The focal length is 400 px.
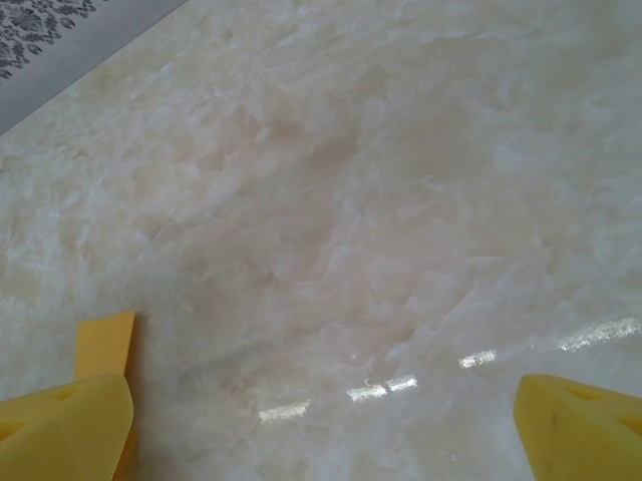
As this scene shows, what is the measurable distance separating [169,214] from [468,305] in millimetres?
276

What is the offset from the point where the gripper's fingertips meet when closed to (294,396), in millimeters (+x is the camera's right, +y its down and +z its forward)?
(-20, 75, 194)

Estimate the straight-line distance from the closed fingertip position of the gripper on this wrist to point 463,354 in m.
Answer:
0.183

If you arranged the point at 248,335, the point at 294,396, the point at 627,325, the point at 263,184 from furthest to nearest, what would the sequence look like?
the point at 263,184, the point at 248,335, the point at 294,396, the point at 627,325

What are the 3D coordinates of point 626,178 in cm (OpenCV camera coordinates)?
(18.4, -4.0, 23.5)

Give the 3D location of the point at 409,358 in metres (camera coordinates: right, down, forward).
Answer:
(0.059, 0.075, 0.262)

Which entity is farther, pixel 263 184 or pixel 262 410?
pixel 263 184

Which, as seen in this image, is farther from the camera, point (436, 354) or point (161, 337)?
point (161, 337)

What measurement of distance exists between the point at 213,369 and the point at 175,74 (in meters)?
0.306

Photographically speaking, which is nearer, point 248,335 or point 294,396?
point 294,396

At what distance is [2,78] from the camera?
0.533 meters

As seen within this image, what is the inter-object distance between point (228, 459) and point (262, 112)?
289 millimetres

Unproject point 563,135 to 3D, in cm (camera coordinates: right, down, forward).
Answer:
(15.7, -7.1, 25.4)

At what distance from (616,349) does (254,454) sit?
24.6 cm

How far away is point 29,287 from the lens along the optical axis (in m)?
0.432

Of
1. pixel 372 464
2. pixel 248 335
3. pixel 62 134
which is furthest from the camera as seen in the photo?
pixel 62 134

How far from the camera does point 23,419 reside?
6.9 centimetres

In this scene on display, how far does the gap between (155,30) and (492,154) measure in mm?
399

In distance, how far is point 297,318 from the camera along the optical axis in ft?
0.983

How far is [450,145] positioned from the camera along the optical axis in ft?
0.925

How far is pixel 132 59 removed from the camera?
44.9 centimetres

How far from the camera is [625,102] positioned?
24.4cm

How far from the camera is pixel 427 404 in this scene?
25.1 centimetres

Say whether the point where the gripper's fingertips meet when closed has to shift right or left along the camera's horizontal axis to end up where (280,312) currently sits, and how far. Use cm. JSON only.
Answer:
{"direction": "left", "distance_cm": 3.2}

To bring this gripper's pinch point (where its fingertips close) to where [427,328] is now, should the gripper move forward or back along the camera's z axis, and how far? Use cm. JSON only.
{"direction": "forward", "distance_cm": 16.8}

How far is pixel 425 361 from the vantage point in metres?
0.257

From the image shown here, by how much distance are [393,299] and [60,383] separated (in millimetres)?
338
